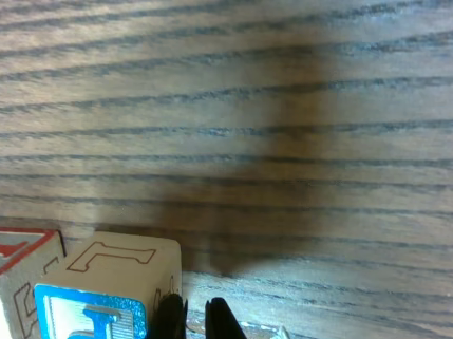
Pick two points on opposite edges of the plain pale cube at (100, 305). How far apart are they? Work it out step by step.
Real span ≈ 3.0 cm
Opposite edges: (37, 305), (156, 305)
Span in the image = 156 - 37 = 119 px
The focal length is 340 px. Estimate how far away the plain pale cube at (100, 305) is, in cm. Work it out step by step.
Depth = focal length · real span / span in the image = 340 · 3.0 / 119 = 8.6 cm
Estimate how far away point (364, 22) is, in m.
0.078
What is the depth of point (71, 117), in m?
0.100
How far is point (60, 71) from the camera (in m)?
0.096
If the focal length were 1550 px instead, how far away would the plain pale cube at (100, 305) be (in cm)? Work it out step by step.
Depth = focal length · real span / span in the image = 1550 · 3.0 / 119 = 39.1 cm
